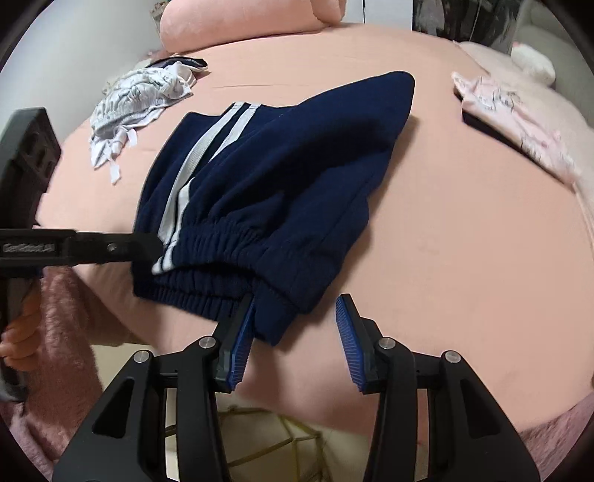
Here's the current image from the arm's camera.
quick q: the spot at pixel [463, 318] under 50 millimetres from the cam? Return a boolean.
False
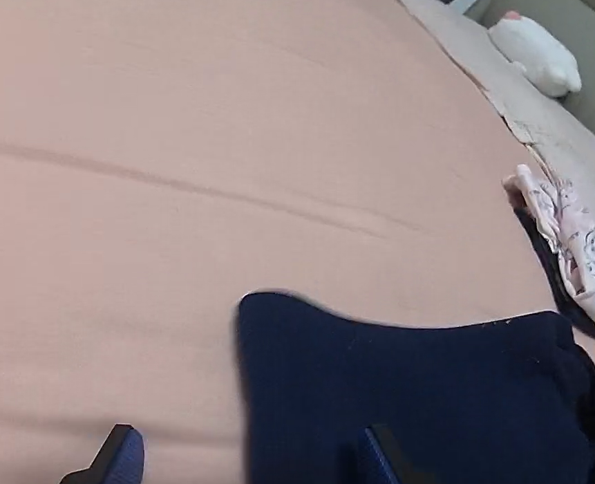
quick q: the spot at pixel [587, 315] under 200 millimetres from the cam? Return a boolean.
False
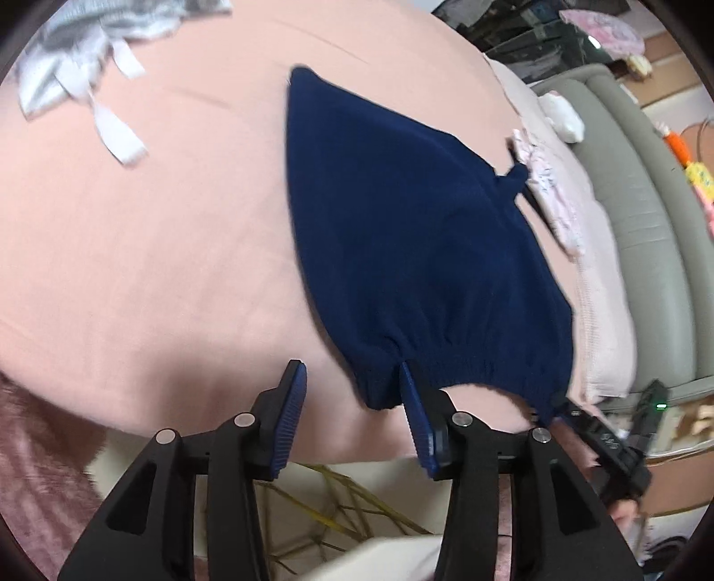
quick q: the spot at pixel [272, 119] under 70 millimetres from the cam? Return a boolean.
False
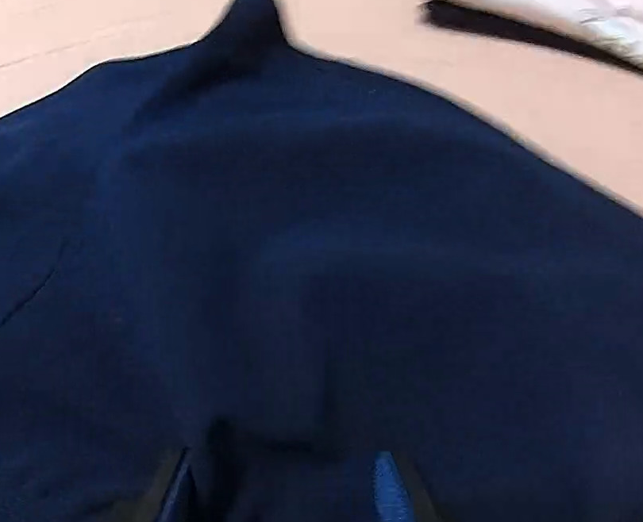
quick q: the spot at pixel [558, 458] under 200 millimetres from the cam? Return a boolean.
True
